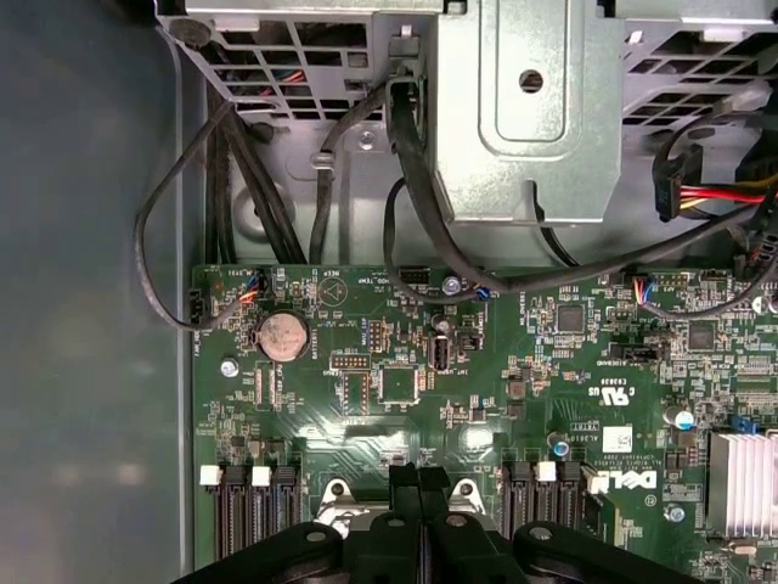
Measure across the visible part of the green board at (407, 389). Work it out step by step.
Actual size ≈ 22.7 cm
Opposite edges: (193, 357), (708, 435)
Size in pixels = √((708 - 193)² + (435 - 357)²) = 521 px
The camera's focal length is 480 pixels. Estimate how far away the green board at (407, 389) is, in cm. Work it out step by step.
Distance = focal length · actual size / size in pixels = 480 · 22.7 / 521 = 20.9 cm
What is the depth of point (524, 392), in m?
0.205
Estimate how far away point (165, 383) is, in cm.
18.9
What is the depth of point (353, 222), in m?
0.219
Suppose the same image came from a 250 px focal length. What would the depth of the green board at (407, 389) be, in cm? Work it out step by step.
Distance = focal length · actual size / size in pixels = 250 · 22.7 / 521 = 10.9 cm
